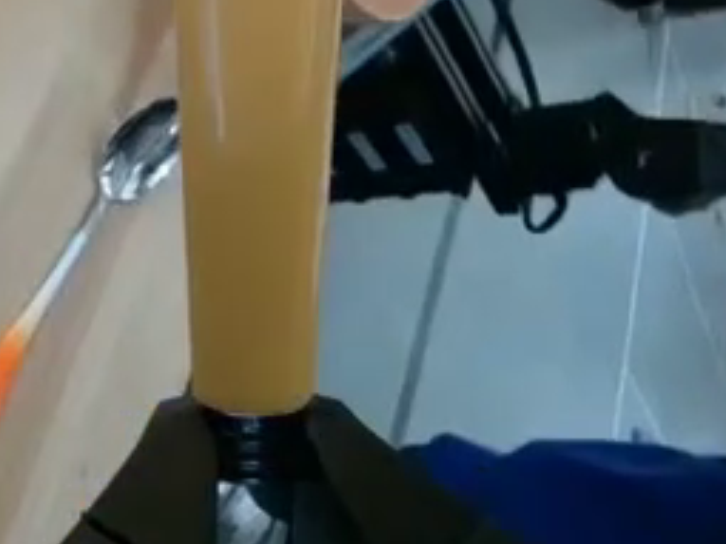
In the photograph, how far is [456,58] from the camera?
2.238 ft

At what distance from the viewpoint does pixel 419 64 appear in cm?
65.4

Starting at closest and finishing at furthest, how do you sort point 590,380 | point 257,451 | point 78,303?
point 257,451 < point 78,303 < point 590,380

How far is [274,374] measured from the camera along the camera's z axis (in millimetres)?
97

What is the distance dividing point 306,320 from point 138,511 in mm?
30

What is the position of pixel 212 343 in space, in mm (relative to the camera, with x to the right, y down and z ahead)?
(-16, 7, 96)

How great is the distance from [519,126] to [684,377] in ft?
14.099

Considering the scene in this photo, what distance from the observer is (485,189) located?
0.750 meters

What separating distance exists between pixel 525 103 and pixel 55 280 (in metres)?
0.498

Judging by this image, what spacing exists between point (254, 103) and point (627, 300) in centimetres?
410.6

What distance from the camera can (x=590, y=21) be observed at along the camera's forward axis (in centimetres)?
376.0

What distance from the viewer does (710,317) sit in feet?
16.935

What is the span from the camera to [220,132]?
0.088 metres

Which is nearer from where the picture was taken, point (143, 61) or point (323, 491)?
point (323, 491)

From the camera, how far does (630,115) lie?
2.260 feet

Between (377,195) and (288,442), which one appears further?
(377,195)

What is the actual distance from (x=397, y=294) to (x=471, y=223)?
0.495 meters

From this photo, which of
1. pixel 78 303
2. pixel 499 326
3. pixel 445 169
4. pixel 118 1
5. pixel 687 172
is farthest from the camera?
pixel 499 326

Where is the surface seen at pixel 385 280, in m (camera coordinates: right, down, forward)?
(0.046, 0.021, 2.342)

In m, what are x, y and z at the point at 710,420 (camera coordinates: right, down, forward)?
(1.706, 0.749, 5.101)

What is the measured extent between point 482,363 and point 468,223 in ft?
1.342

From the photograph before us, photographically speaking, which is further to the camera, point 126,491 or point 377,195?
point 377,195

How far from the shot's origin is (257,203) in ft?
0.298
